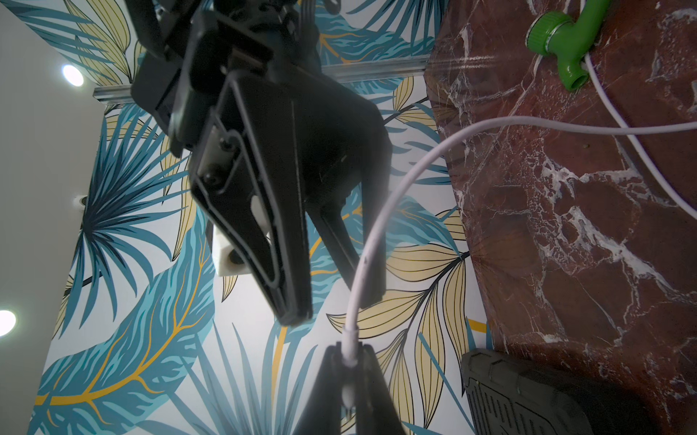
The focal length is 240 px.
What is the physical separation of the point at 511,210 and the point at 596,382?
229mm

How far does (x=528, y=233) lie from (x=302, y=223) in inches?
16.39

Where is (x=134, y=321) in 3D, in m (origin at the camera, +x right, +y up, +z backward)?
(-0.475, -0.219, -0.541)

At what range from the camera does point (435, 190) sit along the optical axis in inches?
24.85

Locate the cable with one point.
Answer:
[383,215]

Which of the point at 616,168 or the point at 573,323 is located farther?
the point at 573,323

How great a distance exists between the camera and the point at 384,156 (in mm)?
125

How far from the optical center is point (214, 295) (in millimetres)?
556

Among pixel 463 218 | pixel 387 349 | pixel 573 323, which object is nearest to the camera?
pixel 573 323

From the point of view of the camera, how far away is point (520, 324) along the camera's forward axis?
414 mm

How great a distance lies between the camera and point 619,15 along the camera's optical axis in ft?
0.777

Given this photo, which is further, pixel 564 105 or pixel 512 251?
pixel 512 251

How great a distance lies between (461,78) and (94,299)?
938 millimetres

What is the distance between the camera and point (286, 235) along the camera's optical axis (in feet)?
0.262

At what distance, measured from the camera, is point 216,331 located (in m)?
0.533

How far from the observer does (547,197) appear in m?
0.337

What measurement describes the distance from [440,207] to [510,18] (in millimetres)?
358

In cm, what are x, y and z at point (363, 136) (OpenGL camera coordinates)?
(0.8, 3.7, -12.3)
